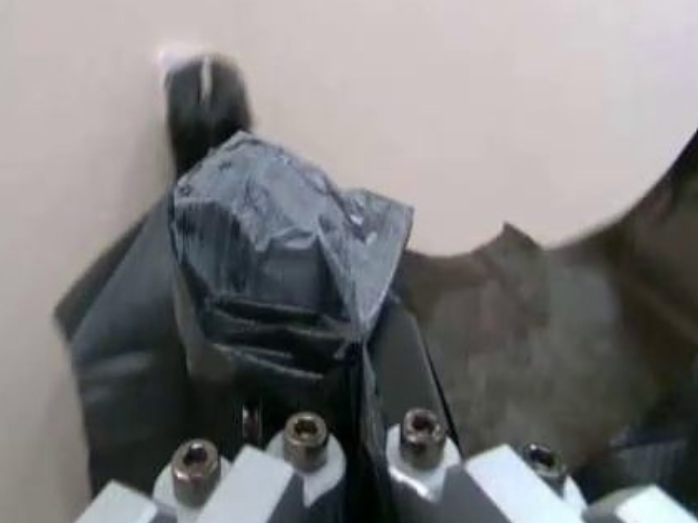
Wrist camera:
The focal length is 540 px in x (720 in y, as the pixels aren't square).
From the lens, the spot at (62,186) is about 37.1 centimeters away.
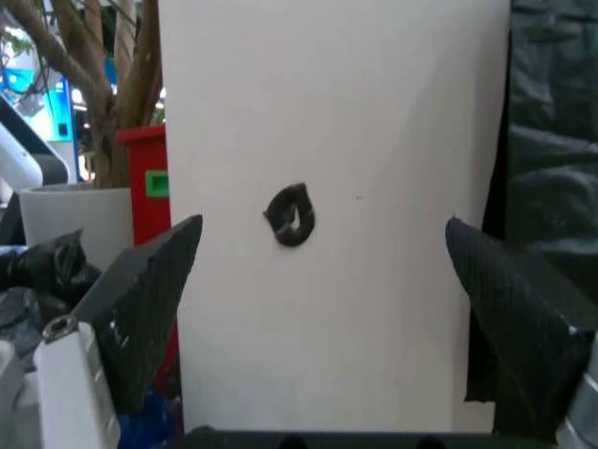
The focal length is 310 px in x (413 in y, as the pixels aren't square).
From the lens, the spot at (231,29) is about 41.5 centimeters away.
